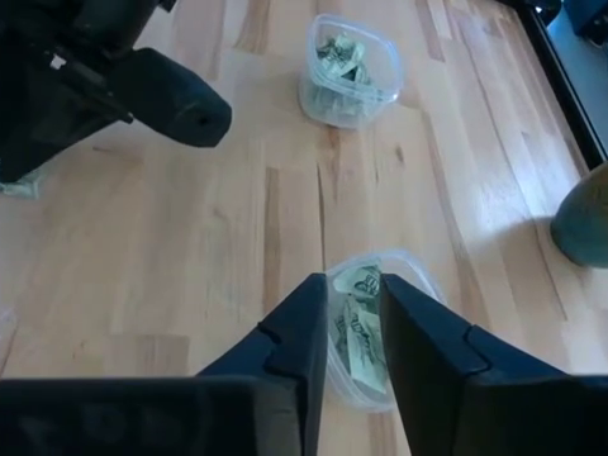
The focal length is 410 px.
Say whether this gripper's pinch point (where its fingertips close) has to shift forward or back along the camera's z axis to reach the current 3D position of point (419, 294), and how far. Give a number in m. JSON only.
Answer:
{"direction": "back", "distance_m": 0.018}

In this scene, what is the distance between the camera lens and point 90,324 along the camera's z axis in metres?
0.229

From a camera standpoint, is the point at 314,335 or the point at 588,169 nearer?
the point at 314,335

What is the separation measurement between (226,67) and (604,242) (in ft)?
1.181

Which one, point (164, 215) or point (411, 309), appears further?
point (164, 215)

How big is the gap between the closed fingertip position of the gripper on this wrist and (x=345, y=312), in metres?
0.122

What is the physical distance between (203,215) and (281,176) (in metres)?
0.071

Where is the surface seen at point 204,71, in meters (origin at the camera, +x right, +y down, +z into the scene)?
(-0.083, -0.131, 0.350)

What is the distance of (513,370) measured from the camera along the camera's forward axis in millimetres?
59

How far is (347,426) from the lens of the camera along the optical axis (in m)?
0.245

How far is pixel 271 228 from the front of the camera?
11.70 inches

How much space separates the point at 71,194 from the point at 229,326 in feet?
0.419

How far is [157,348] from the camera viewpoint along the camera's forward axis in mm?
234

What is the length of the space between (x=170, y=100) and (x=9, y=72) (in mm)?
103

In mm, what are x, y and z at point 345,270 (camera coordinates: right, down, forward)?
(24, 24, 238)

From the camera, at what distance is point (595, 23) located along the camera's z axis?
9.272 ft

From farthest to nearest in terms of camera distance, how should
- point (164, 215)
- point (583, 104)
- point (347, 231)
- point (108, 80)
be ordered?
point (583, 104) > point (347, 231) > point (164, 215) > point (108, 80)

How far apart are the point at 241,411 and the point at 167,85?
18.8 centimetres

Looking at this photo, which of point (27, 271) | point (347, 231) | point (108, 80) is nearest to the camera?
point (108, 80)

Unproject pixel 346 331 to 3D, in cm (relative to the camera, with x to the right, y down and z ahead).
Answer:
(2.3, 5.6, 22.3)

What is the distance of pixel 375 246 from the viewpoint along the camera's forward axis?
320 mm

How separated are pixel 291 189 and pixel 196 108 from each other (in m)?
0.128

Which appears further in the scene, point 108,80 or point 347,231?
point 347,231

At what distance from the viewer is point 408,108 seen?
42.1 cm

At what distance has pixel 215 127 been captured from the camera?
0.228 meters

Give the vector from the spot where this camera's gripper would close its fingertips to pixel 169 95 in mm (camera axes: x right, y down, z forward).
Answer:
(-78, -80, 86)

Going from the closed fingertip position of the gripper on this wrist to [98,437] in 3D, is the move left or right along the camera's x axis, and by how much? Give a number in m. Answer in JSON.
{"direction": "left", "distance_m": 0.034}
